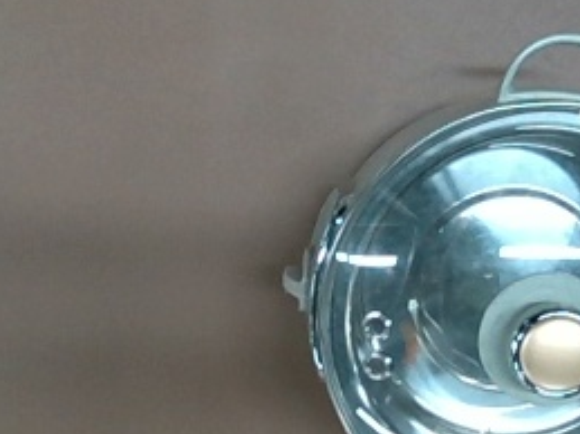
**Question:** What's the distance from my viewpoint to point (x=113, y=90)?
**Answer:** 599 mm

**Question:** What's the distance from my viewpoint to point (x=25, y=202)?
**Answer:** 613 mm

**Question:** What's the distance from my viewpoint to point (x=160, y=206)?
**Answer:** 604 mm

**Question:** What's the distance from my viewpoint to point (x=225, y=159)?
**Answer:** 596 mm

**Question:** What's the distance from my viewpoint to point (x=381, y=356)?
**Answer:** 452 mm

